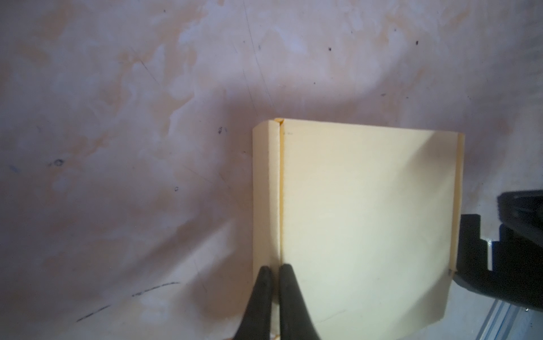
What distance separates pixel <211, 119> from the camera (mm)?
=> 117mm.
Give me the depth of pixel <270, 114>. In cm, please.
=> 13.2cm.
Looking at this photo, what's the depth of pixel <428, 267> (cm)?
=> 13.6cm.
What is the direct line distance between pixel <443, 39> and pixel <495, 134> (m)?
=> 0.163m.
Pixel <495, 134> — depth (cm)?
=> 26.5cm.
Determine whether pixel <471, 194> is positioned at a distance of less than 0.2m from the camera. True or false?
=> False.
